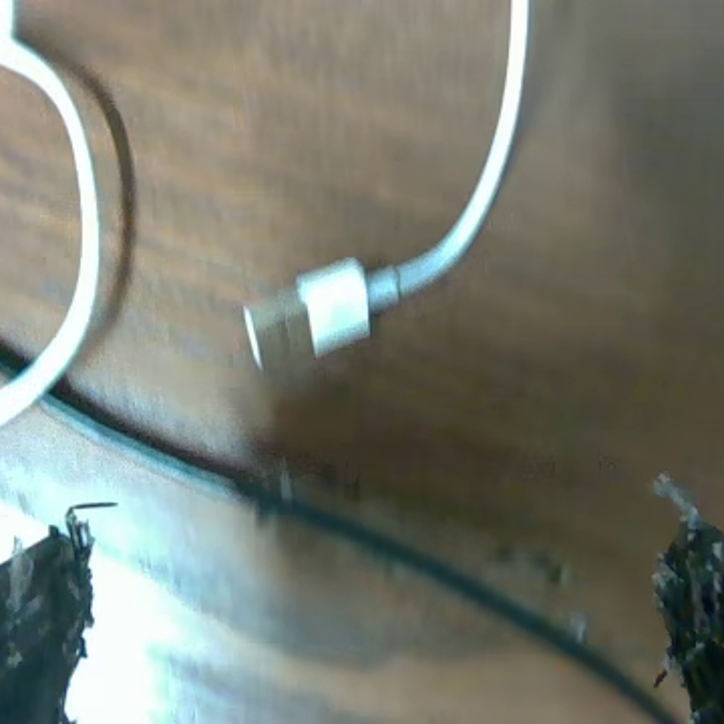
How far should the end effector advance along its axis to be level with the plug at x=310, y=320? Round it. 0.07 metres
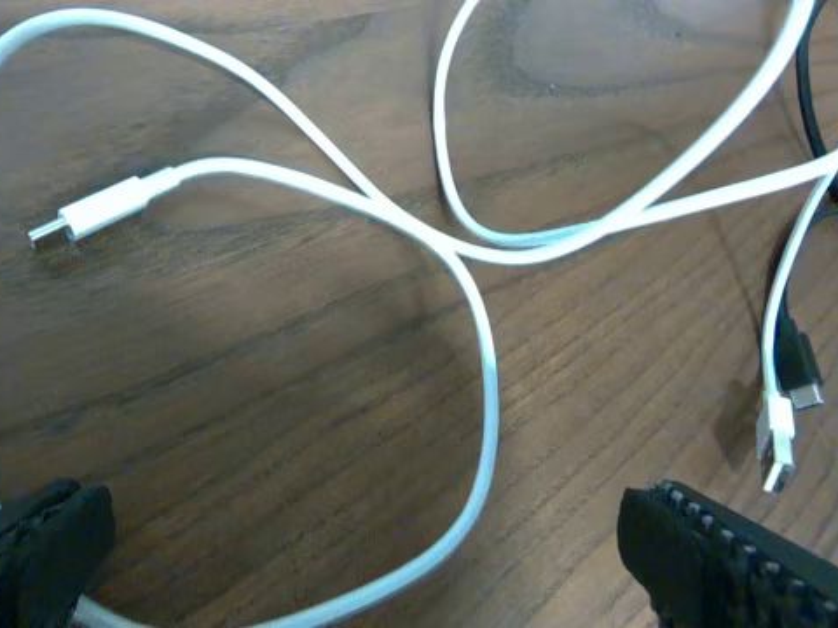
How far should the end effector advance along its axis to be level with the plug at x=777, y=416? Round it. 0.06 metres
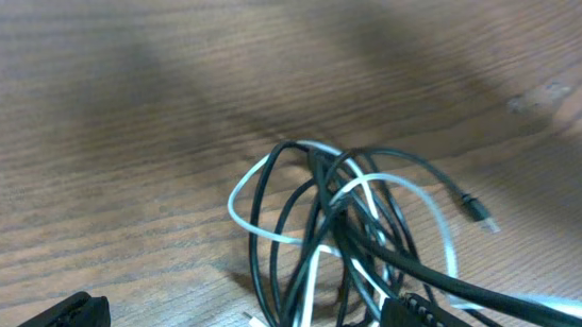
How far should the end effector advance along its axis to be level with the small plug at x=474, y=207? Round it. 0.19 metres
